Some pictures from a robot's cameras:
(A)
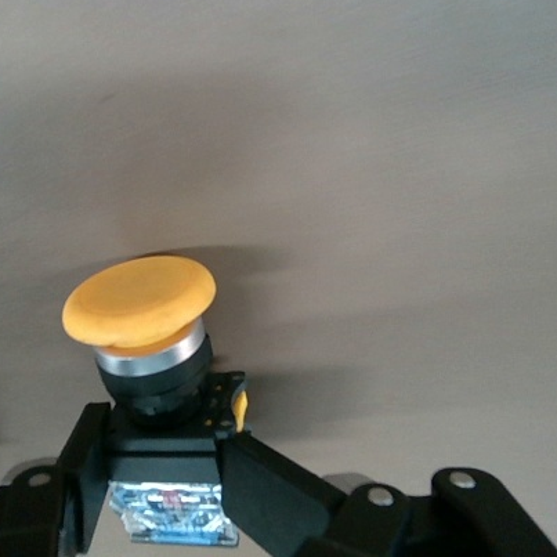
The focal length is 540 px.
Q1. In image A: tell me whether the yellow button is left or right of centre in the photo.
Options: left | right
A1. left

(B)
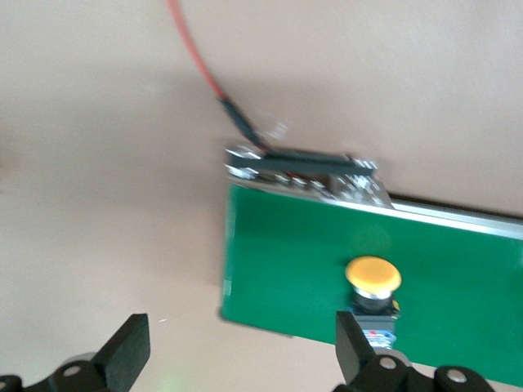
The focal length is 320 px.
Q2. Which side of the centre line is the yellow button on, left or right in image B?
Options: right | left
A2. right

